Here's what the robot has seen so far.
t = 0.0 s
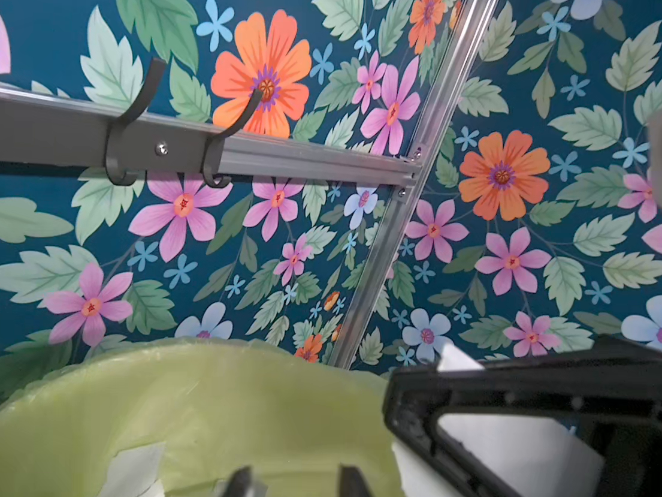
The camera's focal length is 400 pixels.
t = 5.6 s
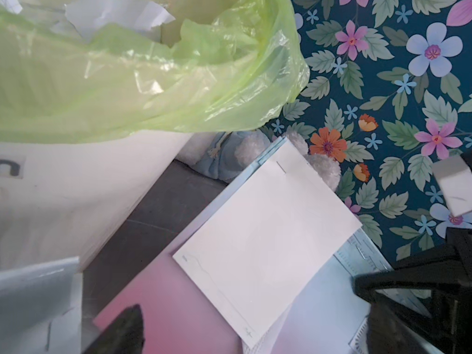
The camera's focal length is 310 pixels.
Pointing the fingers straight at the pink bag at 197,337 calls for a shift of 4.4 cm to the left and 12.1 cm down.
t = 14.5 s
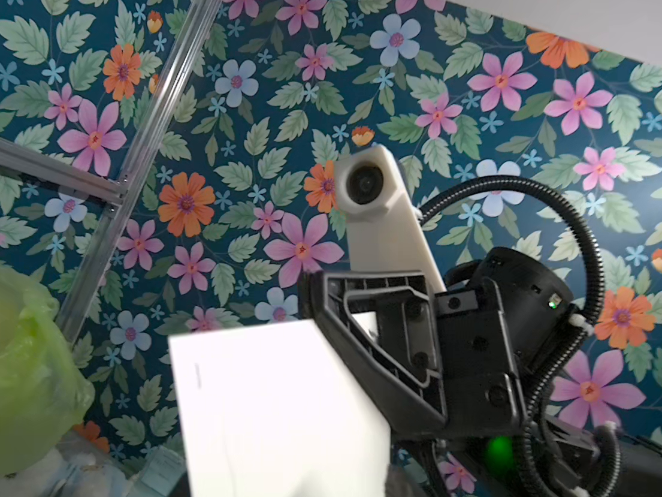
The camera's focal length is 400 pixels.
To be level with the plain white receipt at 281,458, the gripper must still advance 0.6 cm.
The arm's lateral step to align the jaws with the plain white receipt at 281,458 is 0.5 cm to the left.
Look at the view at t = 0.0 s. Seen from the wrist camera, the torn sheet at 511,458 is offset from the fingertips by 5.5 cm to the right.
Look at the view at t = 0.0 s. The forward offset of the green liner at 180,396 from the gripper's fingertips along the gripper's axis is 13.3 cm.
